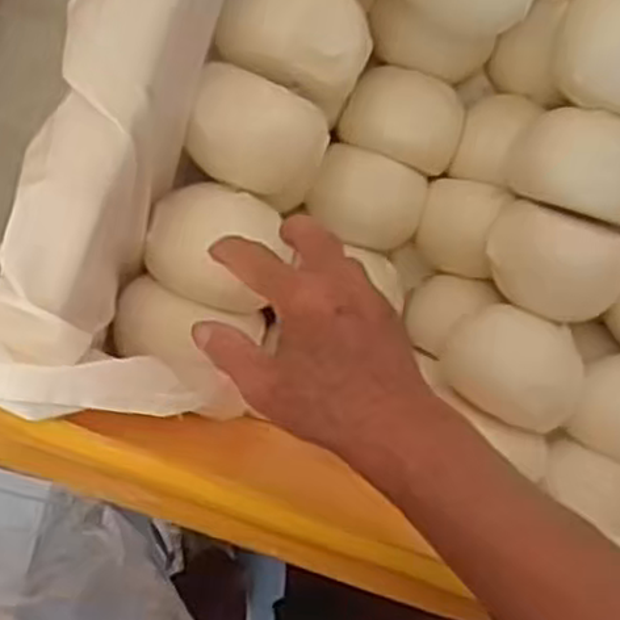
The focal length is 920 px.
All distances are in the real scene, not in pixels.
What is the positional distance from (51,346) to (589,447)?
0.34m

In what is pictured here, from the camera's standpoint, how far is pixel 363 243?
0.63 meters

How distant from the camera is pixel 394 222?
0.63 metres

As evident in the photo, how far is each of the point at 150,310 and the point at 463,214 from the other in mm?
216

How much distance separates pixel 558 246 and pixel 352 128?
0.16 meters

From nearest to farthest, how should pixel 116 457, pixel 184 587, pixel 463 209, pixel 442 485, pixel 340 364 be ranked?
pixel 442 485 → pixel 340 364 → pixel 116 457 → pixel 463 209 → pixel 184 587

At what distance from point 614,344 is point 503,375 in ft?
0.36

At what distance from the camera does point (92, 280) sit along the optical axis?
44.4 centimetres

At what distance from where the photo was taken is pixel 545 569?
1.097 ft

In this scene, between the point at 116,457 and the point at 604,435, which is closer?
the point at 116,457

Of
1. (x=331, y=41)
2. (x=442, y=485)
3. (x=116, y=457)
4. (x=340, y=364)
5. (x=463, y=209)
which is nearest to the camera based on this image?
(x=442, y=485)

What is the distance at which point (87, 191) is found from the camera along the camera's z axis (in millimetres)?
416

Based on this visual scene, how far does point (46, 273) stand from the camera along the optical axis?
0.41m

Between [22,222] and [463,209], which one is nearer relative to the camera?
[22,222]

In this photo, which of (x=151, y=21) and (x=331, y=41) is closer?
(x=151, y=21)

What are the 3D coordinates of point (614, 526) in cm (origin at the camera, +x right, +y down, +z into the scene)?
(18.7, 13.3, 56.6)

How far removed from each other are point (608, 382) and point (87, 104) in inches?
14.18

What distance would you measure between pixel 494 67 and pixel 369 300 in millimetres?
299

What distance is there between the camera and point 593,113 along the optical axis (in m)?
0.57

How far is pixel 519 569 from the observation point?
0.34 metres

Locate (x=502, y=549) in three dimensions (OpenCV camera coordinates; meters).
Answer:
(0.072, 0.090, 0.344)

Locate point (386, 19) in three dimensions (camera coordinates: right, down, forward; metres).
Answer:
(0.050, -0.191, 0.610)

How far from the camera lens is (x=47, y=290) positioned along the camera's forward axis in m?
0.42
